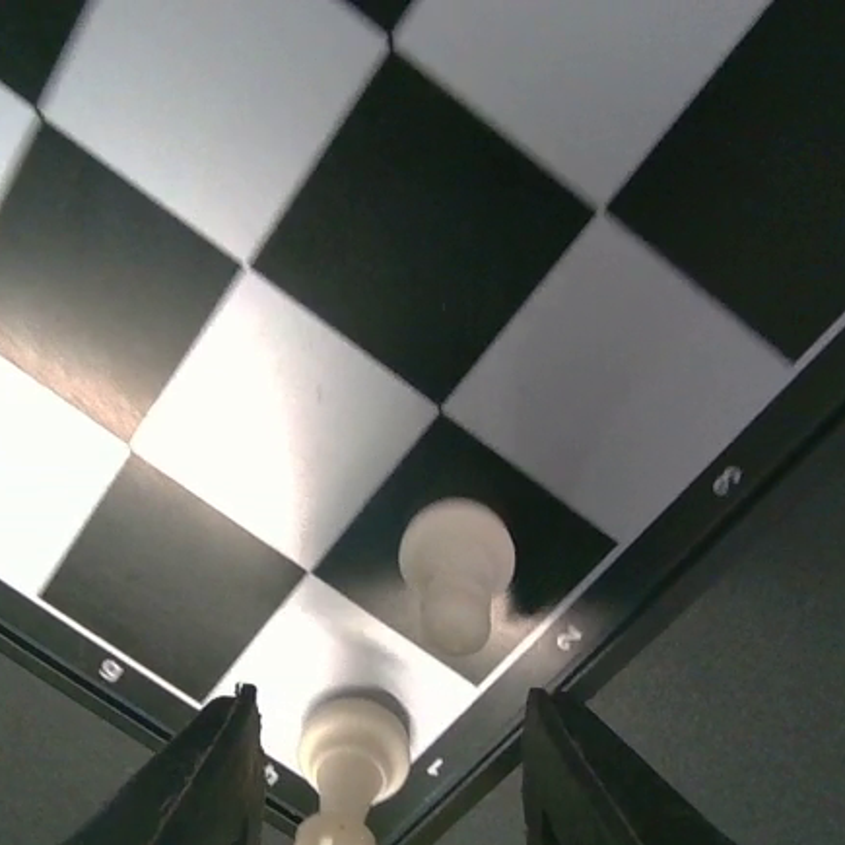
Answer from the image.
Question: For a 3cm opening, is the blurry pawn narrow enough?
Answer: yes

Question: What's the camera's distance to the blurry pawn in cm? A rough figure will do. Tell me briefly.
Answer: 10cm.

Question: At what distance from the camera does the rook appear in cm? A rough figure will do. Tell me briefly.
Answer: Depth: 11cm.

